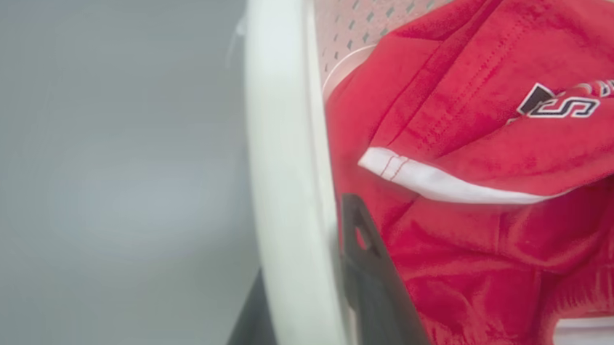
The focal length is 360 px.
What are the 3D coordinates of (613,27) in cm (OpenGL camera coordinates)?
(15.7, 7.5, -17.0)

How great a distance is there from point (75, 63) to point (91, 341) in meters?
0.17

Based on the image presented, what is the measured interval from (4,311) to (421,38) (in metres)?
0.29

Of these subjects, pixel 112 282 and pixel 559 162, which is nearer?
pixel 559 162

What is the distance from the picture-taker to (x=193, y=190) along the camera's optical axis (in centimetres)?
22.6

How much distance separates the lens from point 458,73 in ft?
0.62

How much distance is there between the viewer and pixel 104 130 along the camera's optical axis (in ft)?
0.75

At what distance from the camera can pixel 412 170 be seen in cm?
18.2

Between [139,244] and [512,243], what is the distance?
21.0 centimetres

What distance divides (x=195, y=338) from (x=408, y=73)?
205mm

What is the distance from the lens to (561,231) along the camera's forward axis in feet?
0.53

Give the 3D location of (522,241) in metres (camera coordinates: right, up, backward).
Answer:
(0.107, -0.034, -0.169)

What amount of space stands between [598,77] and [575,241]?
3.54 inches

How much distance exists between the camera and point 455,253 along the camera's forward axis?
0.19m

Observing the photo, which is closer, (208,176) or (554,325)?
(554,325)

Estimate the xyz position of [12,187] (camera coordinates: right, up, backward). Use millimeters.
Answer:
(-175, -9, -222)

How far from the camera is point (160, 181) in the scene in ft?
0.74

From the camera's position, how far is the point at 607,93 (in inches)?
6.33

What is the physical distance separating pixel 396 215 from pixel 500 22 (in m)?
0.12

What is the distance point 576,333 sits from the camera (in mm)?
170
